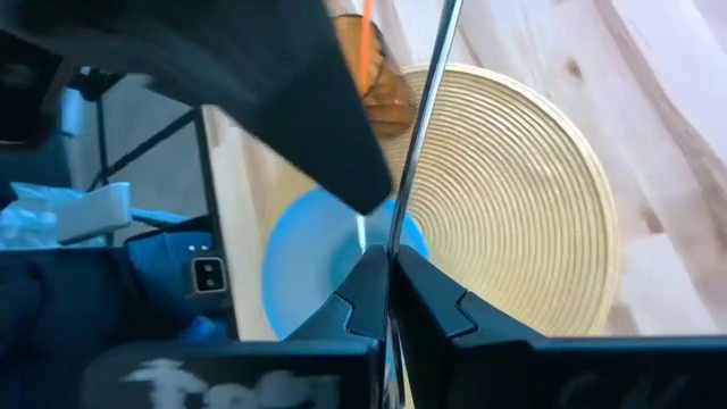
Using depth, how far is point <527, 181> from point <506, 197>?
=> Approx. 0.023 m.
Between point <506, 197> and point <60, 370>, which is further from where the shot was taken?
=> Point <60, 370>.
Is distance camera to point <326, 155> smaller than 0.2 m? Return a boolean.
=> True
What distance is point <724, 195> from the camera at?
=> Approx. 0.269 m.
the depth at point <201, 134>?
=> Approx. 0.549 m.
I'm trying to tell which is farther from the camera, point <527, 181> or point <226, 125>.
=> Point <226, 125>.
